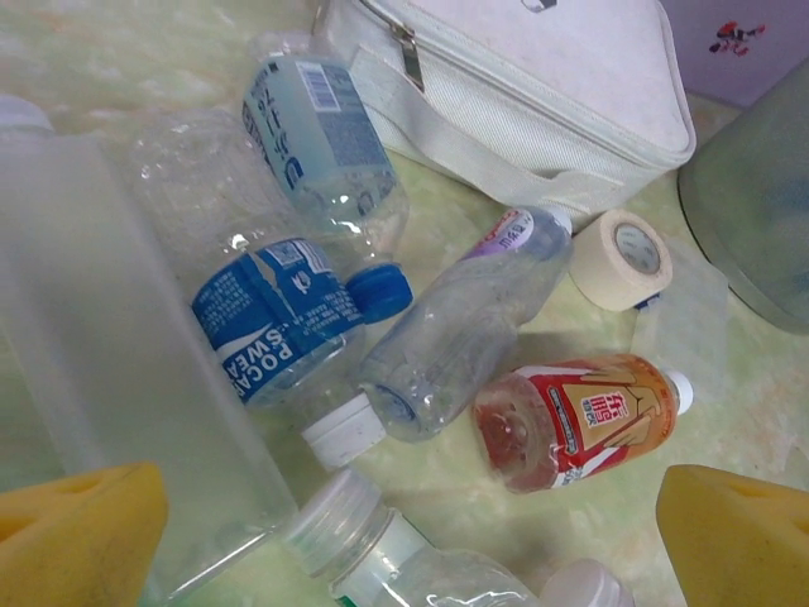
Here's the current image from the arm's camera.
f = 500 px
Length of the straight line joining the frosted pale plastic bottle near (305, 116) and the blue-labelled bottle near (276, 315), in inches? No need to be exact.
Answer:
Somewhere around 4 inches.
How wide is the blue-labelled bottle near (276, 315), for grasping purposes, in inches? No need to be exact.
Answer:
It's about 2 inches across.
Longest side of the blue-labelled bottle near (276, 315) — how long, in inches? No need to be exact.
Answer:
5 inches.
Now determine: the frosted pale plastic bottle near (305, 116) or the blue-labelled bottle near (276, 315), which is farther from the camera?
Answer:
It would be the frosted pale plastic bottle.
